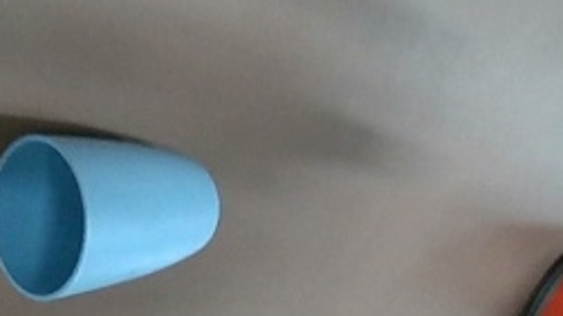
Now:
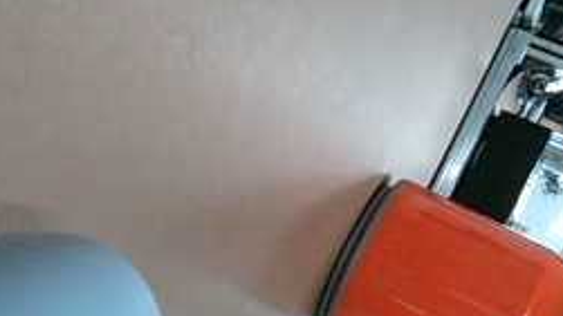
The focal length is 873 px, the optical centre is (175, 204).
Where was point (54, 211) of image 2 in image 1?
[190, 157]
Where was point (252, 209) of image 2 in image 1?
[379, 206]
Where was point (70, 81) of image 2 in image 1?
[193, 89]
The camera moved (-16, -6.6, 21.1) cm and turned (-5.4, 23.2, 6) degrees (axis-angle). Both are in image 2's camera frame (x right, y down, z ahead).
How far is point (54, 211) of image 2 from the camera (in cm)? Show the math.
Match in image 1: (190, 157)
Lens distortion: small
Corrected for the turn = (190, 157) rotated by (5.4, -23.2, -6) degrees = (-193, 84)
Parallax in x = -193 − 54 = -247 px
Pixels from centre = -193 − 175 = -368 px
Depth = (focal length × move right − pixels from centre × move ahead) / parallax = (873 × (-16) − (-368) × 21.1) / (-247) = (-13968 − (-7764.8)) / (-247) = -6203.2 / (-247) = 25.1 cm
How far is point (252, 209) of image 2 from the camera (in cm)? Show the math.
Match in image 1: (379, 206)
Lens distortion: small
Corrected for the turn = (379, 206) rotated by (5.4, -23.2, -6) degrees = (16, 120)
Parallax in x = 16 − 252 = -236 px
Pixels from centre = 16 − 175 = -159 px
Depth = (focal length × move right − pixels from centre × move ahead) / parallax = (873 × (-16) − (-159) × 21.1) / (-236) = (-13968 − (-3354.9)) / (-236) = -10613.1 / (-236) = 45.0 cm
